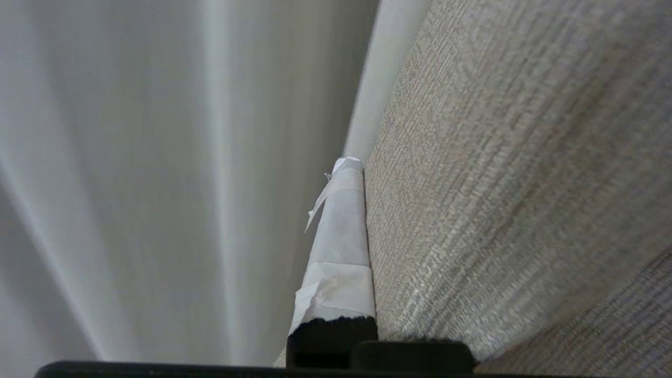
the surface at (x=148, y=197) camera range: 29.9 cm
lens-to-surface at (x=159, y=177) distance: 29.1 cm
the surface at (x=255, y=143) depth from viewpoint: 29.3 cm
lens-to-surface at (x=136, y=197) distance: 29.5 cm
the surface at (x=224, y=127) camera depth: 27.8 cm
distance camera to the surface at (x=230, y=157): 29.5 cm
